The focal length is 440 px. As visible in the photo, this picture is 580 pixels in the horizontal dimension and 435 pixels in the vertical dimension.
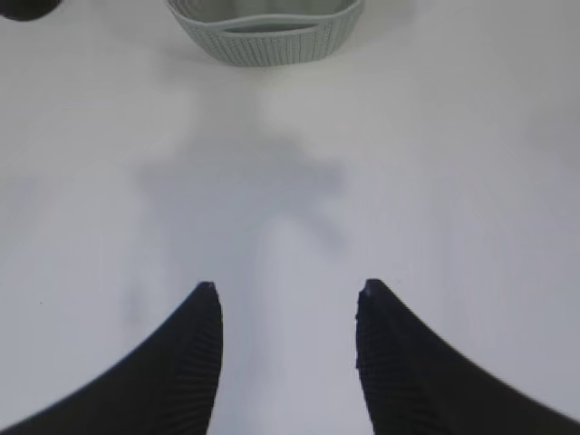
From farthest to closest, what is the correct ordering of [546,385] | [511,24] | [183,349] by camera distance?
[511,24] > [546,385] > [183,349]

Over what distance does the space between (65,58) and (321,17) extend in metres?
0.249

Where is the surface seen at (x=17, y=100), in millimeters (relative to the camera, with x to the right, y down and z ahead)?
(-246, -90, 403)

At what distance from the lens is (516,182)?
0.374 metres

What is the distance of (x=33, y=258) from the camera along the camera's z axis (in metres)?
0.380

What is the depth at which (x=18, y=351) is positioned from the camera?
1.207 feet

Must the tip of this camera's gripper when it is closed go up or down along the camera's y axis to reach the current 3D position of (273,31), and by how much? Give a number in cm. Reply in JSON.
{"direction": "up", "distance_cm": 14.6}

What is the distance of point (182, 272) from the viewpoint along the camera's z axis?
0.372m

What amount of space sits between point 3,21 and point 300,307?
1.238 feet

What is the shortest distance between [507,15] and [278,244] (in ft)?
0.934

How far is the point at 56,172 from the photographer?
391 mm

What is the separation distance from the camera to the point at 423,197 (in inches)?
14.76

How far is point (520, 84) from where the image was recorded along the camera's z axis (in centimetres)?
38.6

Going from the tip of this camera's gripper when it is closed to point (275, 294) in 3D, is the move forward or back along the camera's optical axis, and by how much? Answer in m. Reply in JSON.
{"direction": "forward", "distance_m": 0.245}

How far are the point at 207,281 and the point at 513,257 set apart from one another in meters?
0.250

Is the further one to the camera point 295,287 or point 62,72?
point 62,72

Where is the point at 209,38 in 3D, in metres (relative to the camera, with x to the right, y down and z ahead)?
(-0.060, -0.118, 0.326)

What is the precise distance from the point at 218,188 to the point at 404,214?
159mm

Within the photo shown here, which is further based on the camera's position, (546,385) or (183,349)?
(546,385)

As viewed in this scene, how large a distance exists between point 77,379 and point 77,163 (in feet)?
0.589

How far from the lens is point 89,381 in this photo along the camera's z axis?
1.188 ft

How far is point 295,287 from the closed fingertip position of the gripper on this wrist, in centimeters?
25.0

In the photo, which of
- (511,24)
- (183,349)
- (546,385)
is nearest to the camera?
(183,349)

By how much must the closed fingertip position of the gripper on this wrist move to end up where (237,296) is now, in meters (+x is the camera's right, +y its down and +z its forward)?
(-0.044, 0.054, 0.246)

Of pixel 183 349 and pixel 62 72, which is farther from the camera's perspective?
pixel 62 72

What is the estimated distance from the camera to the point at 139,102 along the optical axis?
1.304ft

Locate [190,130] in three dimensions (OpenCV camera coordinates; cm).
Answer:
(-8.9, -6.1, 39.2)
